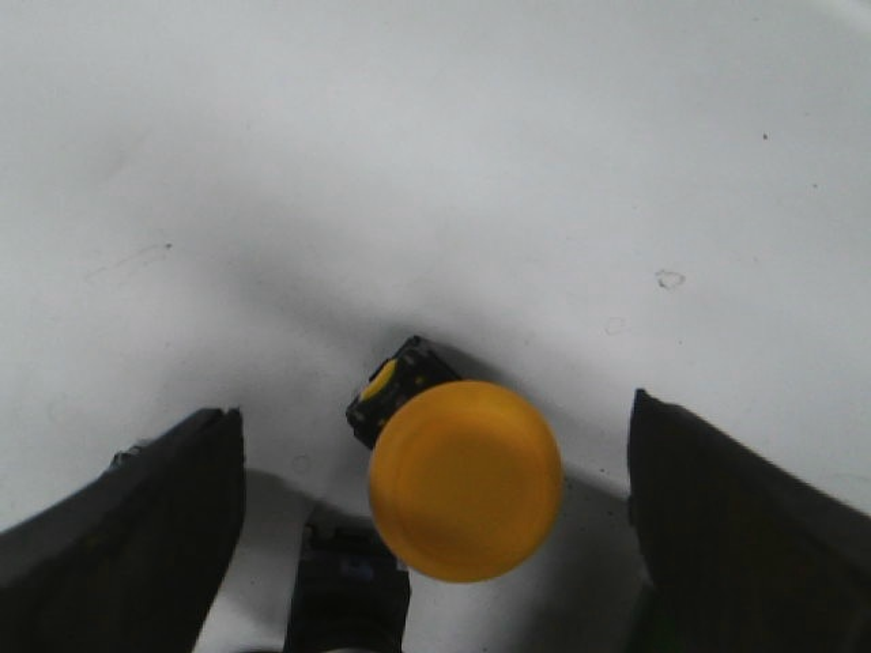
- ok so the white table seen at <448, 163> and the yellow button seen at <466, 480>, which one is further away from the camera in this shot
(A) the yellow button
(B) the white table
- (B)
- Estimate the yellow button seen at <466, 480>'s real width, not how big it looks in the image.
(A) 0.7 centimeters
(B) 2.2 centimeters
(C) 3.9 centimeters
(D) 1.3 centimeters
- (C)
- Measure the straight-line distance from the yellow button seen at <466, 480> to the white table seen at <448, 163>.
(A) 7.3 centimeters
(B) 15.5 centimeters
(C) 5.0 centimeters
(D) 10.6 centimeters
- (D)
